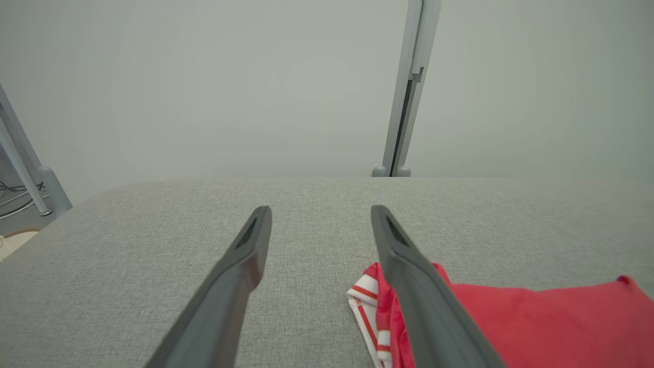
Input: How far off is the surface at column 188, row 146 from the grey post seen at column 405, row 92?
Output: approx. 61.0 centimetres
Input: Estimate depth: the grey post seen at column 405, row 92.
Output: approx. 66.3 centimetres
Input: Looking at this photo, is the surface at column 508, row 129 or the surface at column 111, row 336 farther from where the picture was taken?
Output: the surface at column 508, row 129
